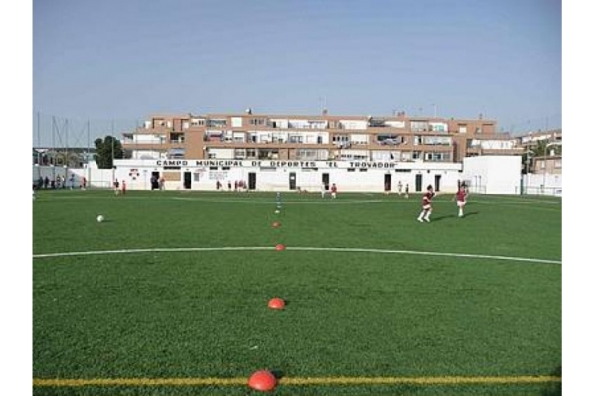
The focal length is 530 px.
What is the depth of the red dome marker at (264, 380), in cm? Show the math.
Edges: (247, 381), (277, 381)
Real size parallel to the image plane ~ 22.2 cm
Size in the image = 277 - 247 = 30 px
Depth = focal length * real size / size in the image = 530 * 22.2 / 30 = 392.2 cm
